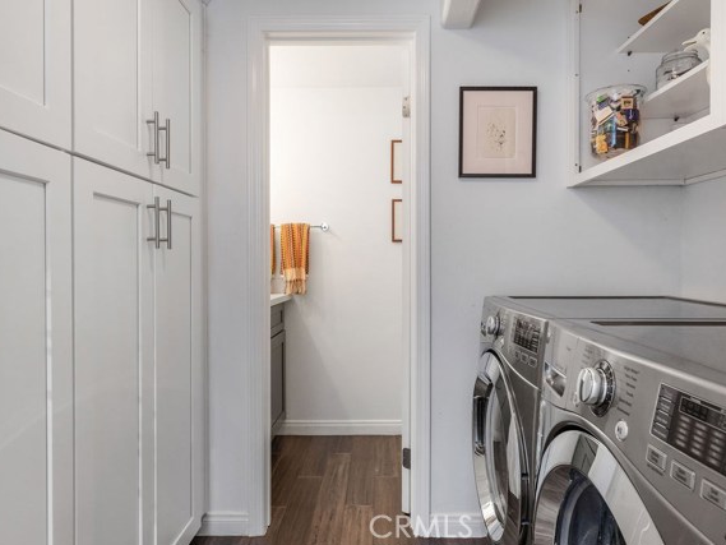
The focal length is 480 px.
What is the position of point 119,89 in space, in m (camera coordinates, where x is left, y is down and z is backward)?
(0.60, -0.45, -1.20)

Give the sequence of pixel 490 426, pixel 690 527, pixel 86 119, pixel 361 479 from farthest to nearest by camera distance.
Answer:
pixel 361 479 → pixel 490 426 → pixel 86 119 → pixel 690 527

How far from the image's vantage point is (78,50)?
3.34ft

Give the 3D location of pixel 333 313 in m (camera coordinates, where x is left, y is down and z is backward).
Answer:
(0.18, 0.25, -3.00)

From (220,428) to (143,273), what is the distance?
810mm

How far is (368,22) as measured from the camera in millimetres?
1824

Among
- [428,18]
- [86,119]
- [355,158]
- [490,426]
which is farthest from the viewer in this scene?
[355,158]

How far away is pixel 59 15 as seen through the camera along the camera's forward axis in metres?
0.95

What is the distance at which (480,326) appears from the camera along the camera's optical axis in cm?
173

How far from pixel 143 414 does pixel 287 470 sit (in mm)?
1341

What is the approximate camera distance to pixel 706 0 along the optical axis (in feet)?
4.19

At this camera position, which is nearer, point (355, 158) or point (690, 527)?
point (690, 527)

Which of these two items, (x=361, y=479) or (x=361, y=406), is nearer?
(x=361, y=479)

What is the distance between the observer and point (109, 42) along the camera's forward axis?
115 cm

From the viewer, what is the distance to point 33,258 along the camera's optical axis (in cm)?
89

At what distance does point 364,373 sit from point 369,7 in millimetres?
2020

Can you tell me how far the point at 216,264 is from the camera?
73.5 inches

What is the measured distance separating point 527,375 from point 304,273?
196 cm

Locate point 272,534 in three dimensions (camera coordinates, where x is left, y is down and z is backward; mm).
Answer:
(353, 1020, -1887)

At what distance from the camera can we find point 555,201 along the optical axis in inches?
71.9

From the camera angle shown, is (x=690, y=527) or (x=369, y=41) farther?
(x=369, y=41)

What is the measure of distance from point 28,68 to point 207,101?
1.01 meters

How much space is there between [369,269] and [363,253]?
0.11 m
